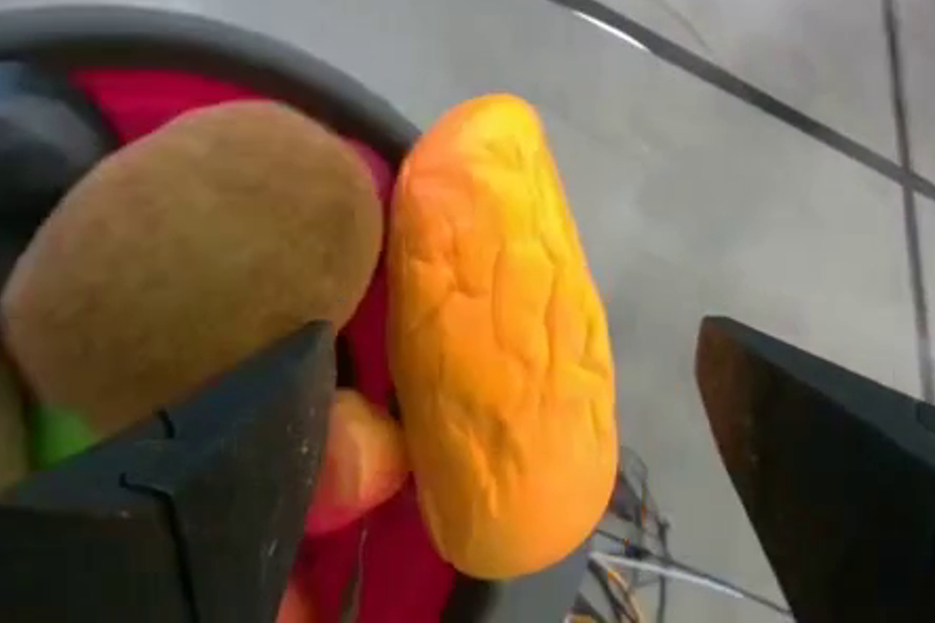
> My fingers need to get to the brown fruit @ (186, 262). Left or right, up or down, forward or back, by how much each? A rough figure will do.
57 millimetres left, then 12 millimetres up, then 8 millimetres forward.
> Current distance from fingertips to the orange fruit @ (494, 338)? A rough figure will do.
~39 millimetres.
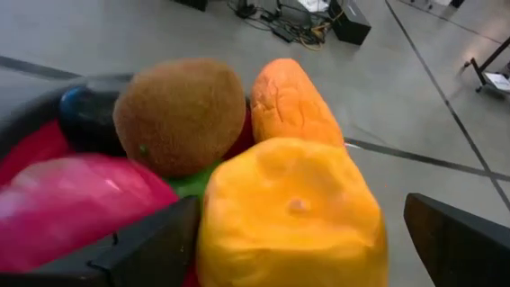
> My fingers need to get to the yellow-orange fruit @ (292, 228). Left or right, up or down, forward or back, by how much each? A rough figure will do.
7 millimetres left, then 1 millimetre down, then 11 millimetres back.
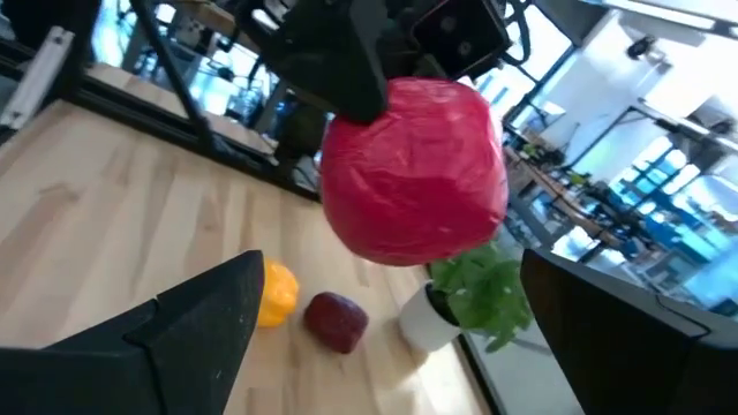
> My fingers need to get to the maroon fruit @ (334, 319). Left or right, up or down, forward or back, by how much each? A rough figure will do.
53 millimetres left, then 252 millimetres down, then 303 millimetres forward.
